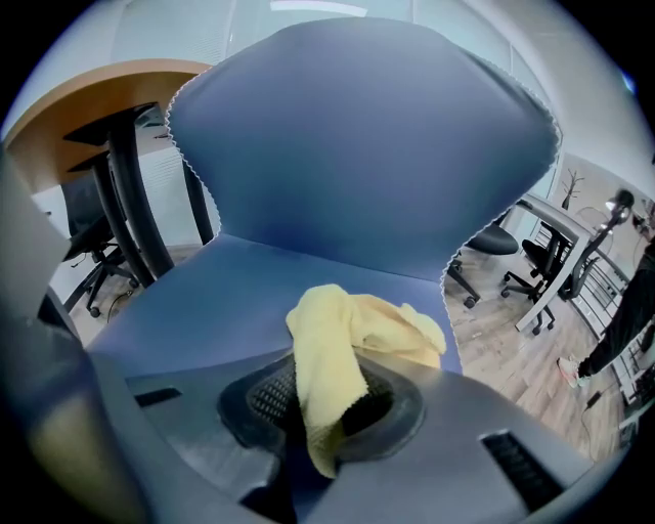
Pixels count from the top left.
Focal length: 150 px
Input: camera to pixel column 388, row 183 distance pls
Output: 131 mm
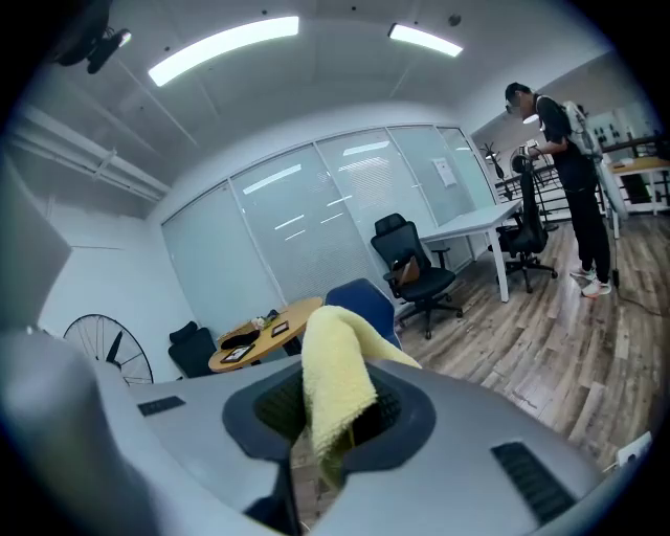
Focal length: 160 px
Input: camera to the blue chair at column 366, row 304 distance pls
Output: 878 mm
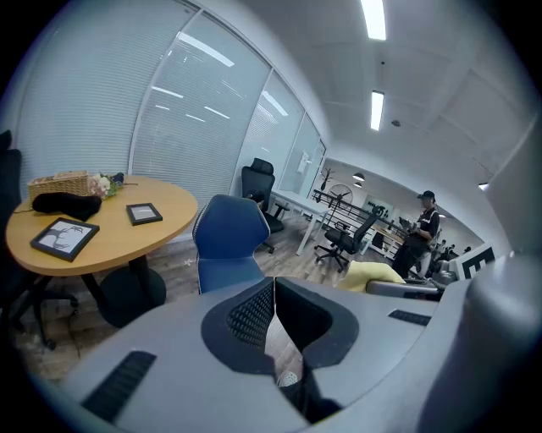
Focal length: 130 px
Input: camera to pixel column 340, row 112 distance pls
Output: 2547 mm
